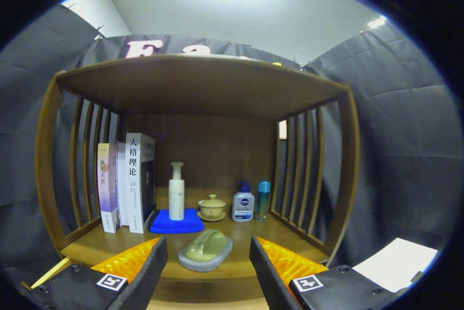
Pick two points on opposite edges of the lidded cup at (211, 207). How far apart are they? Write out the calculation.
True size ≈ 7.5 cm
Endpoints: (199, 207), (226, 207)
Size in pixels = 226 - 199 = 27 px
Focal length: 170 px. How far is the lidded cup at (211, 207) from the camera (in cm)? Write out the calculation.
Distance = focal length × true size / size in pixels = 170 × 7.5 / 27 = 47.2 cm
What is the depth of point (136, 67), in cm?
20.4
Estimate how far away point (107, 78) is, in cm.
22.3
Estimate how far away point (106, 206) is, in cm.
33.0
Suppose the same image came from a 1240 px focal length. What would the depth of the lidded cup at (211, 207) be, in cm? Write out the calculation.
Distance = focal length × true size / size in pixels = 1240 × 7.5 / 27 = 344.4 cm
